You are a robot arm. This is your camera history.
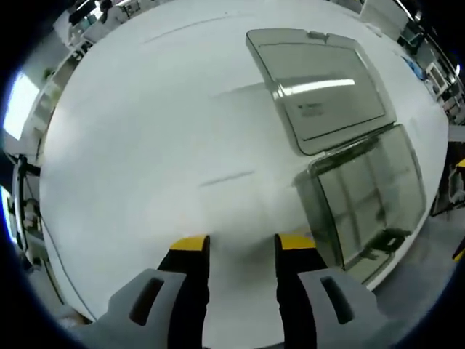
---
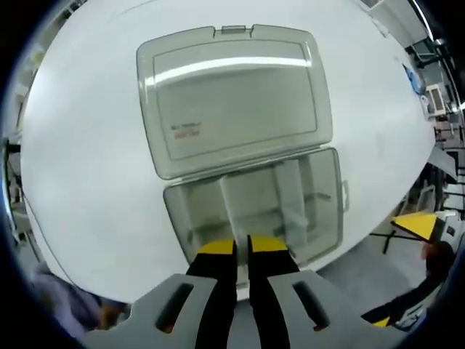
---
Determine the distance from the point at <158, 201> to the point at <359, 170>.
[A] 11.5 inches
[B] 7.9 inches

[A]

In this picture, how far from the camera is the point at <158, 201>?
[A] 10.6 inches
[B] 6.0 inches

[B]

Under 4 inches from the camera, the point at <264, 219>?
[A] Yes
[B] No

[B]

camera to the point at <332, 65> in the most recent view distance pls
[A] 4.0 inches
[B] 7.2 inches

[B]

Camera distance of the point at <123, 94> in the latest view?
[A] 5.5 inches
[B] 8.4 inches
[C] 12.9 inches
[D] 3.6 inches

[A]

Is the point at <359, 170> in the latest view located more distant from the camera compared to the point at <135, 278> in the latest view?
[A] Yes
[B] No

[A]

